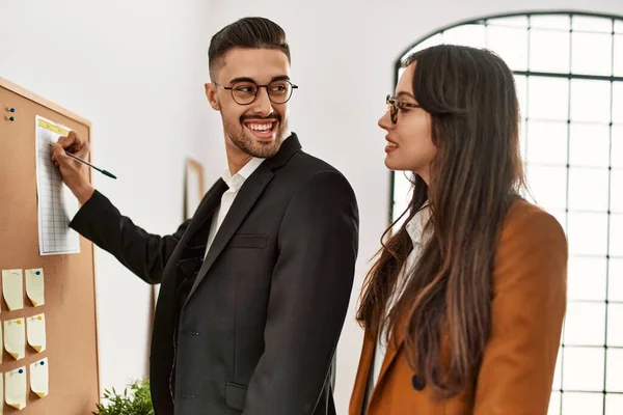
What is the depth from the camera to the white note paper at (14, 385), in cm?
158.3
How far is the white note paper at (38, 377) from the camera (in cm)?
172.6
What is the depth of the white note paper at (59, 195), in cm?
183.6
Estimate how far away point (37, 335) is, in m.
1.702
